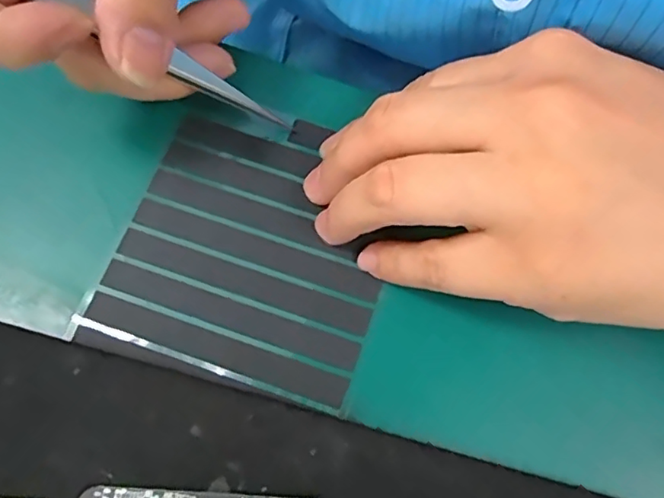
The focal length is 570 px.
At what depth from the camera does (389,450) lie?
6.80 inches

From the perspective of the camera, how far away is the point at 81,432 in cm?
17.1

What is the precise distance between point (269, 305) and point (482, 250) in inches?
3.13

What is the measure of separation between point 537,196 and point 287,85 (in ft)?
0.400

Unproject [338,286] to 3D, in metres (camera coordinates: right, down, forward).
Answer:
(0.002, 0.013, 0.199)

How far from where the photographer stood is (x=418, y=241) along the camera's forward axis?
6.82 inches

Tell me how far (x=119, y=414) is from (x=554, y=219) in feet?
0.447

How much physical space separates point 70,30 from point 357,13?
0.316 feet

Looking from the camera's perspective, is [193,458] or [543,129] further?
[193,458]

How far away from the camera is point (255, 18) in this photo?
292 millimetres

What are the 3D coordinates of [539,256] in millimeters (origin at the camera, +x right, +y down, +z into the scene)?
(52, 2, 142)

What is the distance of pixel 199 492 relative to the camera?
165 millimetres

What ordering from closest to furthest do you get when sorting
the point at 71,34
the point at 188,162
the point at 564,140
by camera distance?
the point at 564,140
the point at 71,34
the point at 188,162

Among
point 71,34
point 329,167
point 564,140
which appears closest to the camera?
point 564,140

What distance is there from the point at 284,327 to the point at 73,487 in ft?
0.255

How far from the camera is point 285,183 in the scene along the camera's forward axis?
209 millimetres

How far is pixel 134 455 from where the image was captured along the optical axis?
17.0 cm

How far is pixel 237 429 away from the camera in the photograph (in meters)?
0.174

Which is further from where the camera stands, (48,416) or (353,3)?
(353,3)

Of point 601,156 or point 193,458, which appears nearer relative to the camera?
point 601,156

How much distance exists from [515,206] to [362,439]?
0.274 feet

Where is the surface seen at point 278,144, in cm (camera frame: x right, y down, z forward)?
(-2.0, -3.9, 21.6)

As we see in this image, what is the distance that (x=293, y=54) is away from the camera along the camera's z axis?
0.288m
